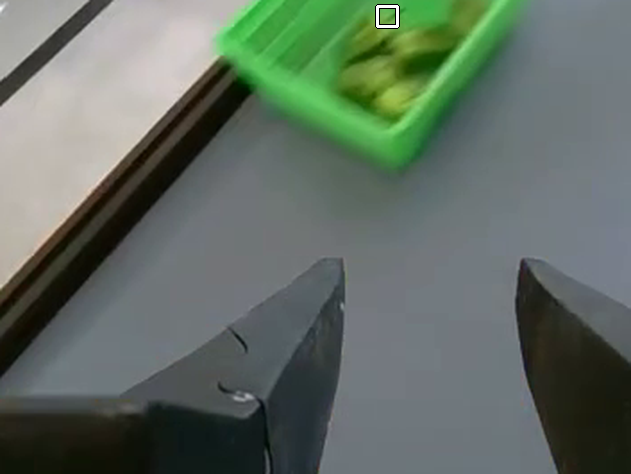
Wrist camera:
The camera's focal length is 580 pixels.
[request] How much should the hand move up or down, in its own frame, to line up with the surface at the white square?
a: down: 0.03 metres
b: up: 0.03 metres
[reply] b
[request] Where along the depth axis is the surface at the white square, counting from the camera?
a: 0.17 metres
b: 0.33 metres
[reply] b
